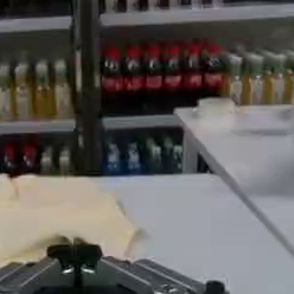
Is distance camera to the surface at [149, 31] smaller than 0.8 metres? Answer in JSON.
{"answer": false}

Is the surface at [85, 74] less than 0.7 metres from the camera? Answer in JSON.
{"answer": false}

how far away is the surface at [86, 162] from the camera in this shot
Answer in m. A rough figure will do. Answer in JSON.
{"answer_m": 1.4}

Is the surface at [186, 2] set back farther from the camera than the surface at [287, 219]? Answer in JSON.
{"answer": true}

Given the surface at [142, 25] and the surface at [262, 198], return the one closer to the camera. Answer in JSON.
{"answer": "surface at [262, 198]"}

